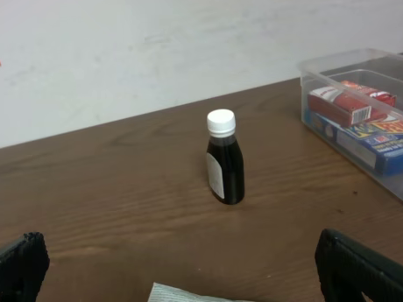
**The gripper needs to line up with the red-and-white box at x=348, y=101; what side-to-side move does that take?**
Right: 212 mm.

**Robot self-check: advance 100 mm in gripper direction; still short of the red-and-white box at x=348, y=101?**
Yes.

